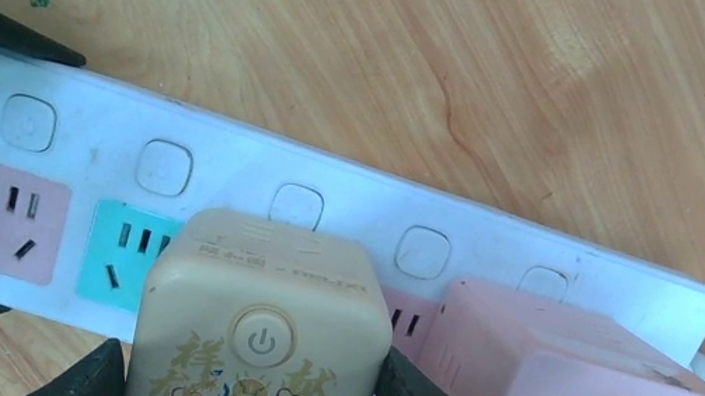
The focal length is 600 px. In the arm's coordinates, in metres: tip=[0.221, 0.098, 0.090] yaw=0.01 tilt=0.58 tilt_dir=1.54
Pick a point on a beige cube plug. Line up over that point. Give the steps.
Beige cube plug: pixel (261, 343)
Spot straight below the gripper: (250, 355)
Error right in the picture ≈ 0.003 m
Error up in the picture ≈ 0.010 m
Picture right, in the arm's axes = (cos(yaw), sin(yaw)) = (cos(0.01), sin(0.01)) = (1.000, 0.010)
Picture up, in the arm's axes = (-sin(yaw), cos(yaw)) = (-0.010, 1.000)
Move = error right × picture right + error up × picture up = 0.003 × (1.000, 0.010) + 0.010 × (-0.010, 1.000) = (0.003, 0.010) m
New position = tip + move = (0.221, 0.098) + (0.003, 0.010) = (0.224, 0.108) m
Distance to move = √(0.003² + 0.010²) = 0.010 m
Lined up before moving (within 0.02 m)? 0.010 < 0.02, so yes
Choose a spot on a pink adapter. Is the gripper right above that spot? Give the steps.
Pink adapter: pixel (530, 357)
Spot straight below the gripper: (250, 355)
Error right in the picture ≈ 0.063 m
Error up in the picture ≈ 0.005 m
Picture right, in the arm's axes = (cos(yaw), sin(yaw)) = (cos(0.01), sin(0.01)) = (1.000, 0.010)
Picture up, in the arm's axes = (-sin(yaw), cos(yaw)) = (-0.010, 1.000)
Move = error right × picture right + error up × picture up = 0.063 × (1.000, 0.010) + 0.005 × (-0.010, 1.000) = (0.063, 0.006) m
New position = tip + move = (0.221, 0.098) + (0.063, 0.006) = (0.284, 0.104) m
Distance to move = √(0.063² + 0.006²) = 0.063 m
Lined up (within 0.02 m)? 0.063 ≥ 0.02, so no
